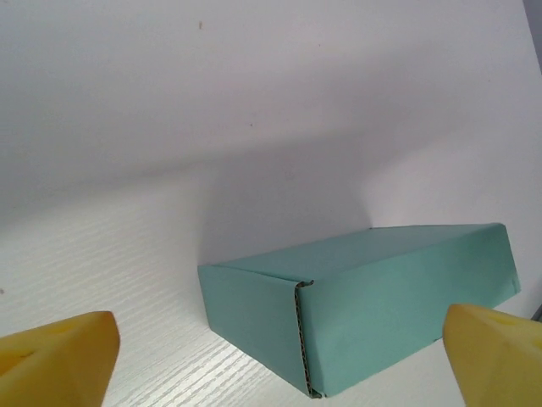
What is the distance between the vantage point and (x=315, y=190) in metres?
0.255

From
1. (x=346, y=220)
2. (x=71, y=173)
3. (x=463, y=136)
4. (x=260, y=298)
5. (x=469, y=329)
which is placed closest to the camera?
(x=469, y=329)

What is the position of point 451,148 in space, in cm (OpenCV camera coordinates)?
(20.0, -6.0, 36.0)

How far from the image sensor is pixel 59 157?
0.553ft

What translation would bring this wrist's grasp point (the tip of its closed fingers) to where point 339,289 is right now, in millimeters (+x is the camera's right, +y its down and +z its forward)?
(24, -3, 31)

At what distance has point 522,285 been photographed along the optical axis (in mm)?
414

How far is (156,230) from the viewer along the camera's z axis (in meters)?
0.191

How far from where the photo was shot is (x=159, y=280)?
0.620 ft

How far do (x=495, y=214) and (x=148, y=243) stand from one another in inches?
15.80

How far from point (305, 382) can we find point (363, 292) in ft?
0.130

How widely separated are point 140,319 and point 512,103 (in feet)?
1.728

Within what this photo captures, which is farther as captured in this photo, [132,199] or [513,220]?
[513,220]

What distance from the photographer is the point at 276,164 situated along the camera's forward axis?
9.39 inches

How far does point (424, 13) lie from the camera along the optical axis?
0.356m

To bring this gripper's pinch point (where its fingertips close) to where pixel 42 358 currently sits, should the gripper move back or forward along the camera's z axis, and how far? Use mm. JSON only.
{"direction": "back", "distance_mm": 25}

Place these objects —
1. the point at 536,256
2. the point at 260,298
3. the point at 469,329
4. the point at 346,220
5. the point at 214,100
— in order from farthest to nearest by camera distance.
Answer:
the point at 536,256 > the point at 346,220 > the point at 214,100 > the point at 260,298 > the point at 469,329

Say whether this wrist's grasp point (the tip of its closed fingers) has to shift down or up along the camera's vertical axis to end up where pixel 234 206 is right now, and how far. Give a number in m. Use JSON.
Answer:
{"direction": "up", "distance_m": 0.033}

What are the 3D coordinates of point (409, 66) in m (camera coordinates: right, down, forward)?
(0.142, -0.138, 0.333)

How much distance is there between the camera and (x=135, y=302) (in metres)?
0.181

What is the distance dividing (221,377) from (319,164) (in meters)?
0.164

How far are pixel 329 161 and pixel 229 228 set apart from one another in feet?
0.335

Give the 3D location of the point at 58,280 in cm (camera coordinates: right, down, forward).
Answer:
(-10.4, 3.8, 16.4)

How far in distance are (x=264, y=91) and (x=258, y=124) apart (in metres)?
0.025

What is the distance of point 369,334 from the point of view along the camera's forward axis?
12.9 centimetres

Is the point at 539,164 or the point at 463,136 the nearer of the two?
the point at 463,136

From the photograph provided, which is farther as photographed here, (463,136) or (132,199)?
(463,136)

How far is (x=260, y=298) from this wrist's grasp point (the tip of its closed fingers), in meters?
0.049
